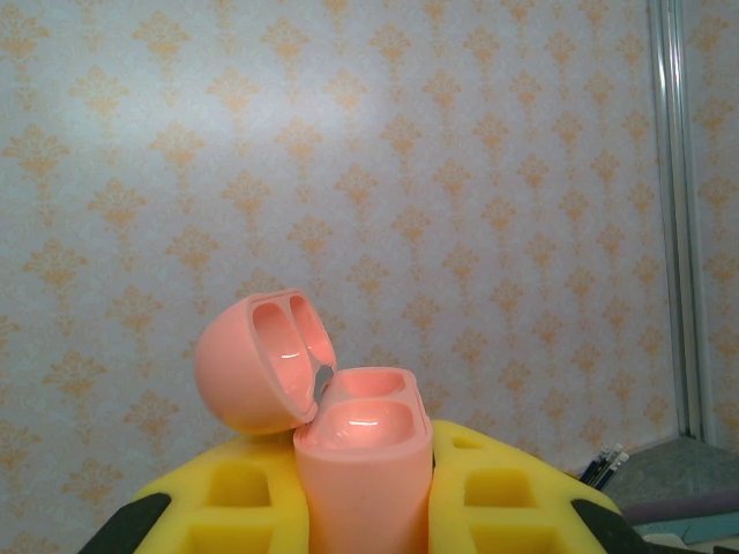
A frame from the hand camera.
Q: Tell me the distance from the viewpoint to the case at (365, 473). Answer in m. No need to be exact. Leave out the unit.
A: 0.07
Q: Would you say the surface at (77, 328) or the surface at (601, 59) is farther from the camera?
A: surface at (601, 59)
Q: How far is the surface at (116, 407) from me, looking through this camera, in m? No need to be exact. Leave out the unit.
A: 0.52
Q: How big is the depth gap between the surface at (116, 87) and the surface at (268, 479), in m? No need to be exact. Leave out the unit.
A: 0.43
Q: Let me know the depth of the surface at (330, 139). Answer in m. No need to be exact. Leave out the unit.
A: 0.59
